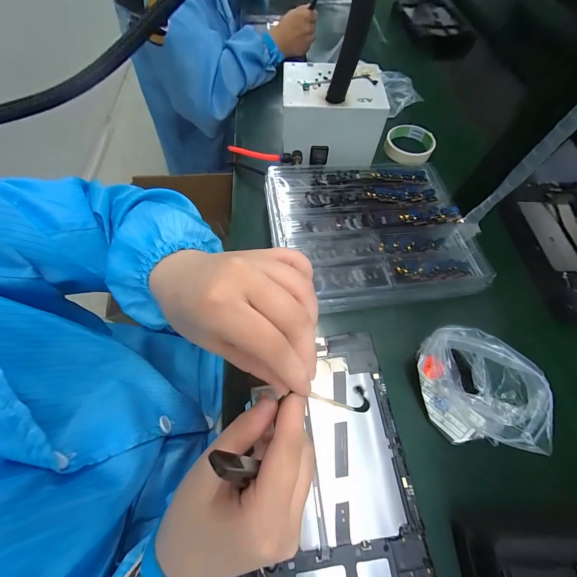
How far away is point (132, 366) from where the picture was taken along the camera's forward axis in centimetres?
26.1

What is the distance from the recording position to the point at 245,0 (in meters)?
0.792

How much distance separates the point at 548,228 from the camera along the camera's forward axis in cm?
37.9

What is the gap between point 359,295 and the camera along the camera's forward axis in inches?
12.69

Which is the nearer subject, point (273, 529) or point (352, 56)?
point (273, 529)

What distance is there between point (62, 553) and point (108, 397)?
0.348 ft

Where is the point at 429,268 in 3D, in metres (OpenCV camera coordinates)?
(0.190, -0.027, 0.340)

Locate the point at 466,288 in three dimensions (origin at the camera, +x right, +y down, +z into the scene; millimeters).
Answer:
(229, 0, 324)

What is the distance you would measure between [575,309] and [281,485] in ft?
1.454

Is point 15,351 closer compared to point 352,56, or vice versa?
point 15,351

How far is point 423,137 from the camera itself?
1.609 ft

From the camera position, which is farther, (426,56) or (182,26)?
(426,56)

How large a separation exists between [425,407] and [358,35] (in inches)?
17.83

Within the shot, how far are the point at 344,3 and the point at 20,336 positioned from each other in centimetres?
115.5

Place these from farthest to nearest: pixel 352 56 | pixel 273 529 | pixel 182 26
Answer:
pixel 182 26 > pixel 352 56 > pixel 273 529

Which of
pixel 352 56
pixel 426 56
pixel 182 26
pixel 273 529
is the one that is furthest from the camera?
pixel 426 56

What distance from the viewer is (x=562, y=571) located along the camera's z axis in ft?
0.631

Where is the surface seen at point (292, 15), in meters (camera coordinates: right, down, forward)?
(0.009, -0.602, 0.555)

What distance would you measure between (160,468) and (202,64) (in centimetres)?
70.3

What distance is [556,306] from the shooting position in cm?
34.8

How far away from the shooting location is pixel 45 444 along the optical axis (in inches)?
6.61

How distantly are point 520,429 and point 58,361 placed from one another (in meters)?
0.420

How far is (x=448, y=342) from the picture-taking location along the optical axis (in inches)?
11.09
